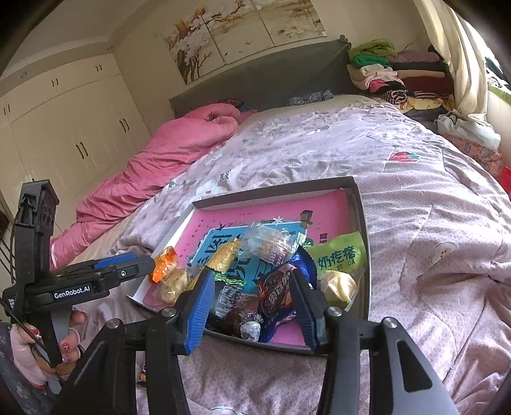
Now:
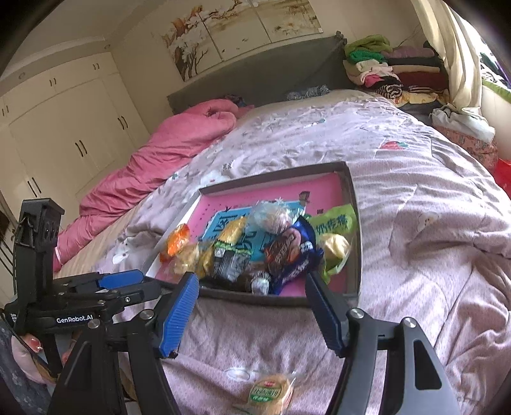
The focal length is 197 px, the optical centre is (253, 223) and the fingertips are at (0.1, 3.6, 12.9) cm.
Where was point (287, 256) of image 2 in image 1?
[282, 298]
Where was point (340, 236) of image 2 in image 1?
[346, 274]
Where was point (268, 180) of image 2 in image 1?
[266, 195]
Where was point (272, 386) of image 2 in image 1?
out of view
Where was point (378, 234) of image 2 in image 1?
[389, 267]
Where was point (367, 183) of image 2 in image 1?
[377, 202]
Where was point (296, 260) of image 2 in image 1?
[292, 305]
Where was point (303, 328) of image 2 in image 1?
[296, 377]
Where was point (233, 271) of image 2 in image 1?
[222, 306]
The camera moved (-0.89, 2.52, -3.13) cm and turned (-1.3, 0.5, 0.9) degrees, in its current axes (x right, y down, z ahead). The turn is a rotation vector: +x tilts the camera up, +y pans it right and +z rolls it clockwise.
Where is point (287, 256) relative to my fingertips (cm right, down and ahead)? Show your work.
Same point in image 1: (282, 298)
Lens distortion: too large to triangulate
Estimated depth ≈ 18.1 cm
Right of the camera = (x − centre x) × depth / focal length = (287 − 253) × 18.1 / 197 = 3.1 cm
Down from the camera = (y − centre y) × depth / focal length = (256 − 223) × 18.1 / 197 = 3.0 cm
From the fingertips = (right, down, depth) − fingertips = (3.1, 3.0, 18.1) − (0.1, 3.6, 12.9) = (3.0, -0.6, 5.2) cm
Between the fingers? no
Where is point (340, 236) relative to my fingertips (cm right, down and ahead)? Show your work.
Same point in image 1: (346, 274)
Lens distortion: too large to triangulate
Estimated depth ≈ 18.0 cm
Right of the camera ≈ 8.7 cm
Down from the camera ≈ 1.3 cm
From the fingertips = (right, down, depth) − fingertips = (8.7, 1.3, 18.0) − (0.1, 3.6, 12.9) = (8.6, -2.3, 5.1) cm
Between the fingers? no
